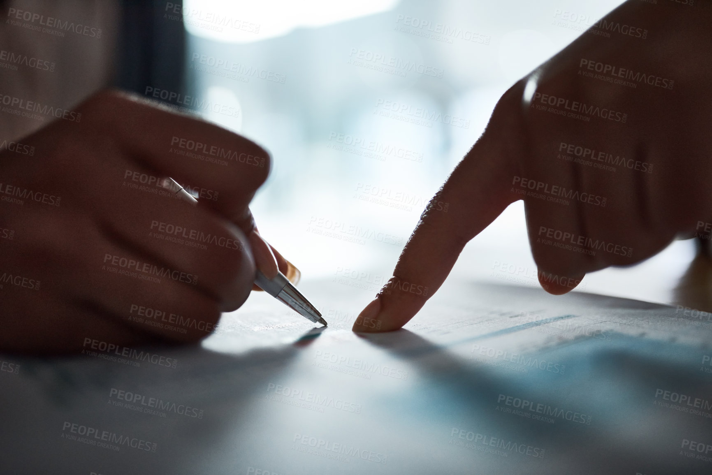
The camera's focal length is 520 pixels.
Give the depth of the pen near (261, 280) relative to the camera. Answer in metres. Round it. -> around 0.17 m
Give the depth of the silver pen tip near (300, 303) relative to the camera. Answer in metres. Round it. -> around 0.18 m
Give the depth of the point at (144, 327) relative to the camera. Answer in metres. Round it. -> around 0.14 m
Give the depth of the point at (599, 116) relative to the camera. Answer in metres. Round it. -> around 0.17 m
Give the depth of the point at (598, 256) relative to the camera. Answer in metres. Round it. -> around 0.19 m
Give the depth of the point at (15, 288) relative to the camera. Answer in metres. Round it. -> around 0.13 m
